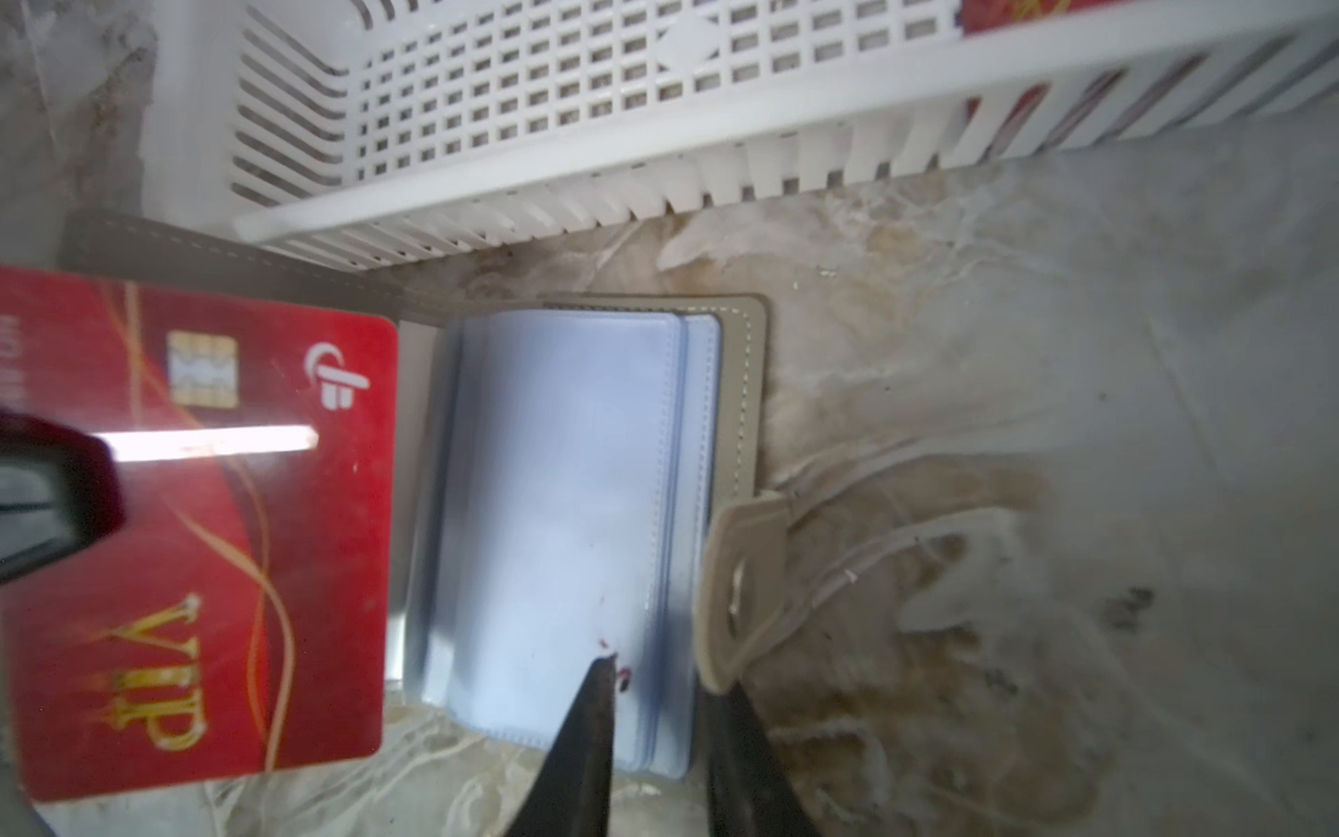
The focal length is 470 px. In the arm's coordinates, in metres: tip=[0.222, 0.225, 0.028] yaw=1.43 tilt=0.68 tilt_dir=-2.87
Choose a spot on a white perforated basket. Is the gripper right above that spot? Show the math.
White perforated basket: at (360, 134)
Going straight down, the gripper lands at: (672, 671)
Offset right in the image: about -0.112 m
Offset up in the image: about 0.147 m
Image right, in the arm's axes = (cos(yaw), sin(yaw)) = (cos(1.43), sin(1.43)) = (0.140, 0.990)
Image up, in the arm's axes = (-sin(yaw), cos(yaw)) = (-0.990, 0.140)
Move = offset right * image right + offset up * image up = -0.112 * (0.140, 0.990) + 0.147 * (-0.990, 0.140) = (-0.161, -0.090) m
Goal = tip + move = (0.222, 0.225) + (-0.161, -0.090) = (0.061, 0.135) m
Distance to move = sqrt((-0.161)^2 + (-0.090)^2) = 0.184 m
Lined up (within 0.02 m)? 0.184 >= 0.02, so no
